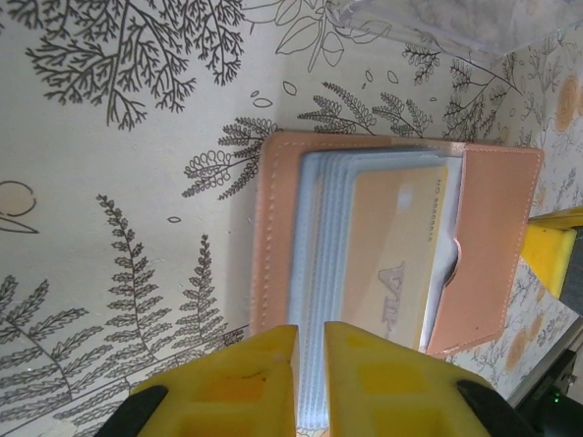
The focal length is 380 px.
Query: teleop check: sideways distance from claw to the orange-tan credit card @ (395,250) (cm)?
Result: right: 3.1
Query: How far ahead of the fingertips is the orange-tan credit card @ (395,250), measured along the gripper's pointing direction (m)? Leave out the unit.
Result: 0.049
